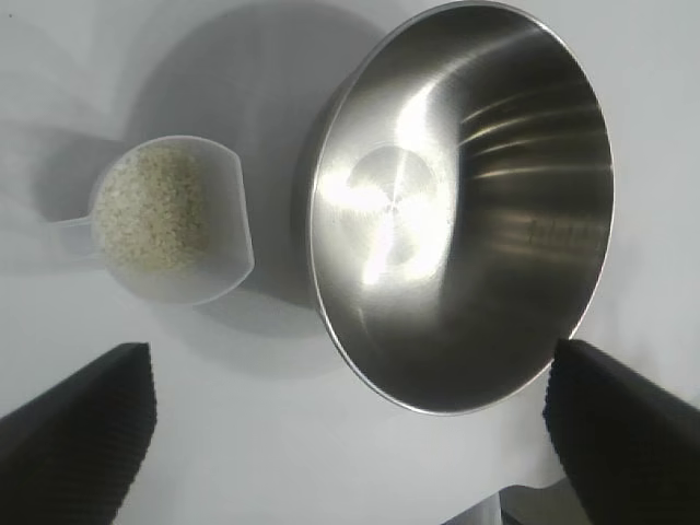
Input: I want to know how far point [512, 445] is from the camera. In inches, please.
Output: 19.6 inches or so.
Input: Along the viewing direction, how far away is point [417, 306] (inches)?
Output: About 15.4 inches.
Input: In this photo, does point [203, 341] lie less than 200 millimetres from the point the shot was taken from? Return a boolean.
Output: false
